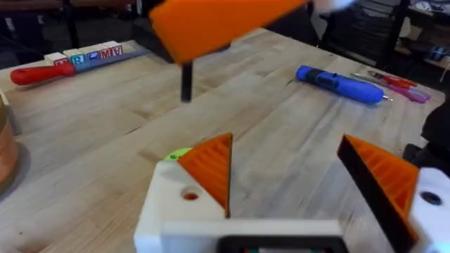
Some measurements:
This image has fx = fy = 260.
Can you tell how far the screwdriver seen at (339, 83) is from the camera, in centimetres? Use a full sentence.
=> From the lens, the screwdriver seen at (339, 83) is about 61.2cm away.
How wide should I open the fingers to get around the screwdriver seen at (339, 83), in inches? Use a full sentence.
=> The width of the screwdriver seen at (339, 83) is 1.7in.
